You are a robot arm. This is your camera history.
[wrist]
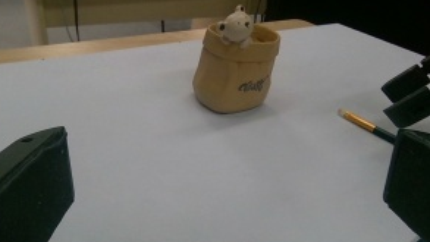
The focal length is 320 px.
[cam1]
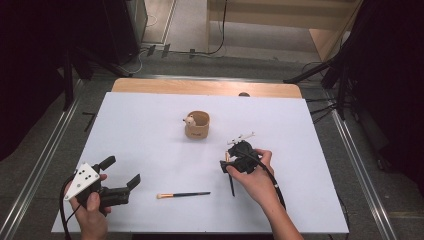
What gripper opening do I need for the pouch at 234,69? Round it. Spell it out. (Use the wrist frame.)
eight centimetres
